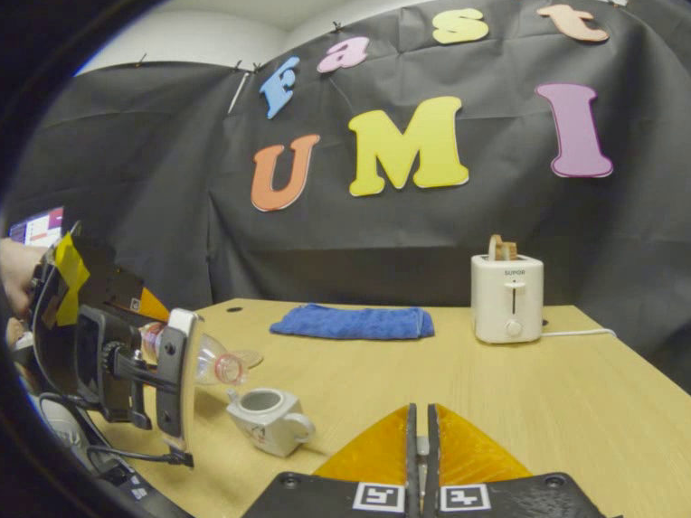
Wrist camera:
**Question:** So how far away from us is the cloth at column 354, row 321 in this picture, in centimeters?
**Answer:** 61.1 centimetres.

**Question:** Please tell me the depth of the teapot at column 269, row 419 as seen from the camera. Measure in centimeters.
**Answer:** 20.4 centimetres.

**Question:** i need the depth for the toaster at column 507, row 296
Measure in centimeters.
**Answer:** 41.3 centimetres.

**Question:** What depth does the camera see the point at column 260, row 304 at, in centimeters?
**Answer:** 96.0 centimetres.

**Question:** Which one is closer to the lens, the point at column 495, row 198 or the point at column 300, row 355, in this image?
**Answer:** The point at column 300, row 355.

**Question:** How much farther off is the point at column 442, row 100 than the point at column 523, row 144, in centimeters?
**Answer:** 13.0 centimetres.

**Question:** Which one's further back, the point at column 629, row 202 or the point at column 350, row 405?
**Answer:** The point at column 629, row 202.

